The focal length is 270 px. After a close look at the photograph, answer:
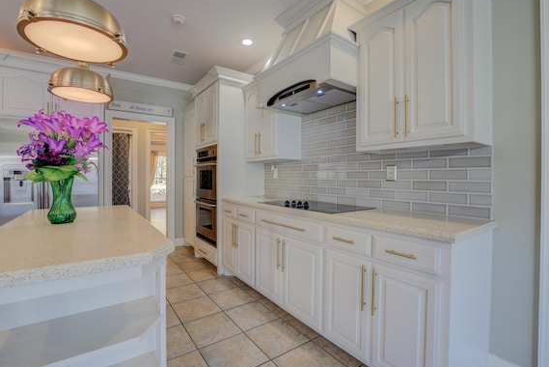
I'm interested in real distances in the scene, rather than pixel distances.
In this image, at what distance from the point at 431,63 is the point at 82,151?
199cm

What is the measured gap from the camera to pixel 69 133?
130 cm

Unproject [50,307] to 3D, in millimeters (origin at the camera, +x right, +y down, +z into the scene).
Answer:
(-890, 491, 1045)

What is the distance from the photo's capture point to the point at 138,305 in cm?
113

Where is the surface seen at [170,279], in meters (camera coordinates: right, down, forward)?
(-1.20, 1.10, 3.07)

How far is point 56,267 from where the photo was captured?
75cm

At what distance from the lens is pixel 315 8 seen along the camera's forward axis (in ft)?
7.42

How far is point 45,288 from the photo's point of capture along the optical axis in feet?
2.56

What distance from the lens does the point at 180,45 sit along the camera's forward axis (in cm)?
307

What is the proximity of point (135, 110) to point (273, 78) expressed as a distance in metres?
2.57

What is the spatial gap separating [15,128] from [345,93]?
3575 millimetres

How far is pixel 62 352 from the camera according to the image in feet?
2.76

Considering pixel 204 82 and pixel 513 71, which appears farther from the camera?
pixel 204 82

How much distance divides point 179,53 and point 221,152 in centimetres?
133

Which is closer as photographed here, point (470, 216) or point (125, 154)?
point (470, 216)

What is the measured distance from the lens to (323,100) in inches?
94.2

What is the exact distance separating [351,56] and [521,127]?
1120 mm

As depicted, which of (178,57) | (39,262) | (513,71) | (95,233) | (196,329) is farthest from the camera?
(178,57)

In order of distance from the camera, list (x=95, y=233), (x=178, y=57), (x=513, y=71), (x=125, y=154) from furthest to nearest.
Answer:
(x=125, y=154)
(x=178, y=57)
(x=513, y=71)
(x=95, y=233)

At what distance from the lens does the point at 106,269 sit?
0.82 meters

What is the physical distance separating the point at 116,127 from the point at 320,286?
5.70 m

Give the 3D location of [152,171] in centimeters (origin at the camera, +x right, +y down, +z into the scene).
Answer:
(-442, -45, 958)

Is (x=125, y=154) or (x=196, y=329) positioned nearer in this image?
(x=196, y=329)
